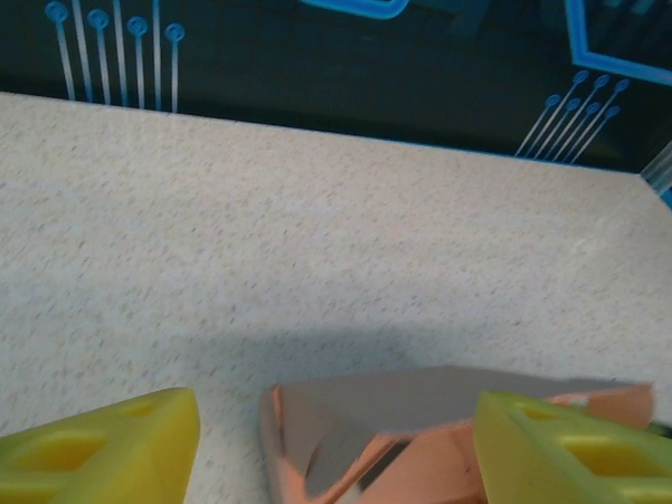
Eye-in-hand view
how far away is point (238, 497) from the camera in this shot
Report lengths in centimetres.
Around 26.9 cm.
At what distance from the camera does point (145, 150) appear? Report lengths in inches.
Around 17.8 in.
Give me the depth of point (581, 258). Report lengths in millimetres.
Around 531 mm.
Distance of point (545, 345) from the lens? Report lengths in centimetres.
Around 42.1 cm.
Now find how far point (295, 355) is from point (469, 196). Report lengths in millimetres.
Around 329 mm.
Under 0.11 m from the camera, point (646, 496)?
Yep.
